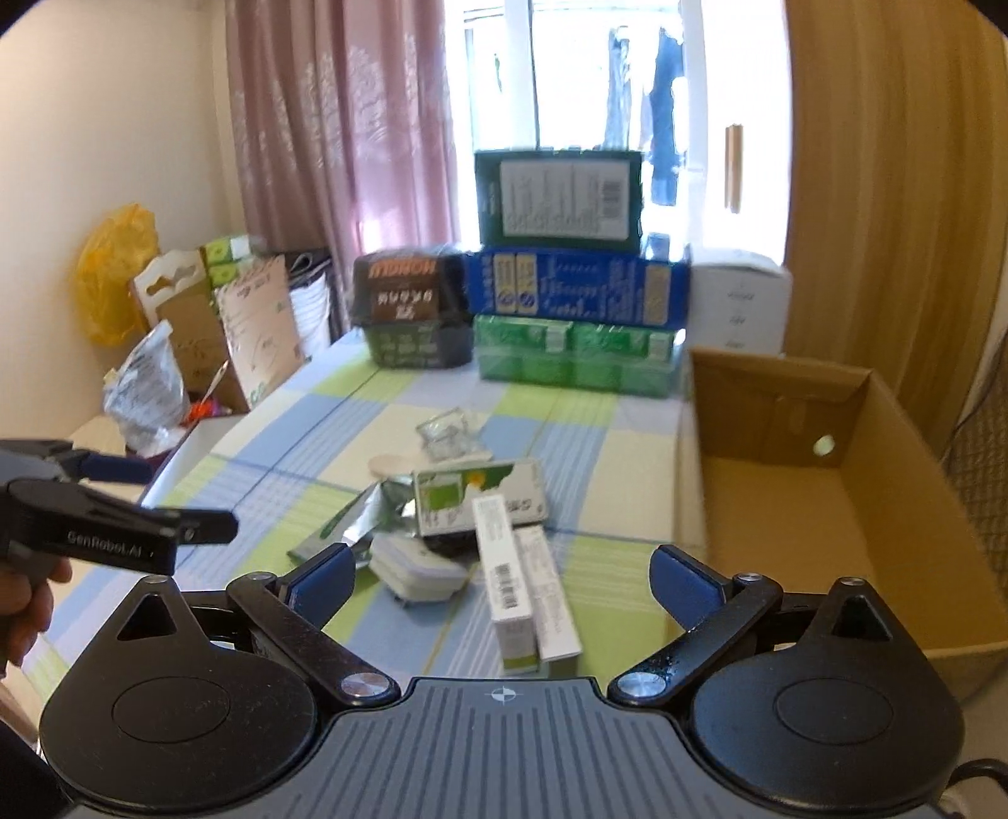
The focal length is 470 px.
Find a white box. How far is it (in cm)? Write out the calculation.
Position in the image: (509, 598)
Edges: (486, 587), (525, 579)
Size in the image = sqrt((525 - 486)**2 + (587 - 579)**2) = 40 px
True size ~ 2.6 cm
Depth = focal length * true size / size in the image = 470 * 2.6 / 40 = 30.6 cm
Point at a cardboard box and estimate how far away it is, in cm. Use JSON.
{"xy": [817, 484], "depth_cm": 43.3}
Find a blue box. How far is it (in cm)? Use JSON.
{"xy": [575, 285], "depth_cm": 55.2}
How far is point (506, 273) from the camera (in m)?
0.570
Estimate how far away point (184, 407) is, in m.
1.091
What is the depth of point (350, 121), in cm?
134.0
